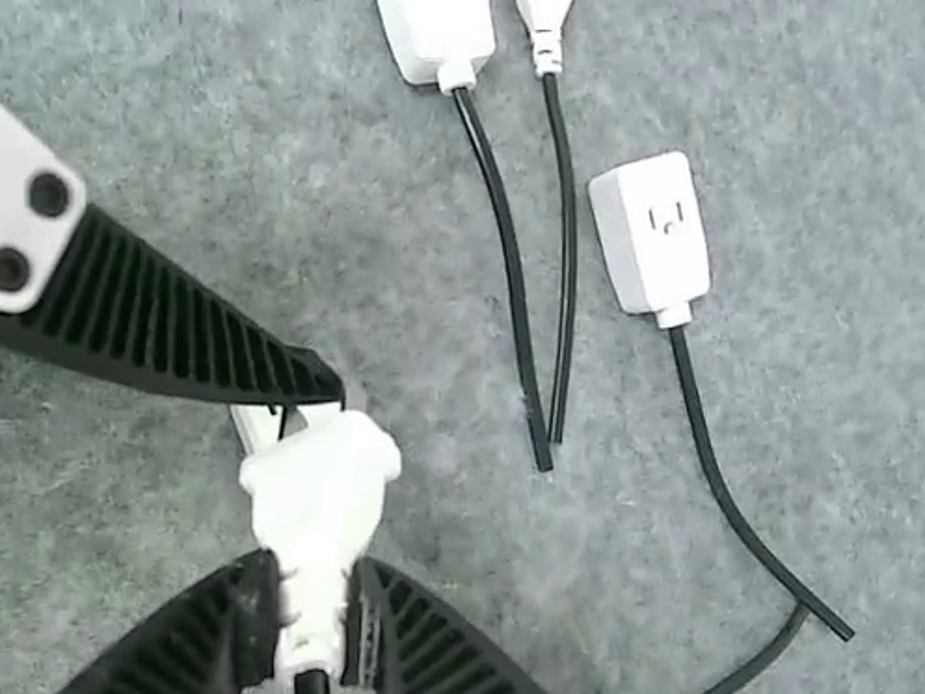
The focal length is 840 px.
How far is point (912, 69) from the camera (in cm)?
35.0
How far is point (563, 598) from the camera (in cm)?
28.3
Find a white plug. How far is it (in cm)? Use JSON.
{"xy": [644, 203], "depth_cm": 28.1}
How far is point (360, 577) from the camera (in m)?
0.130
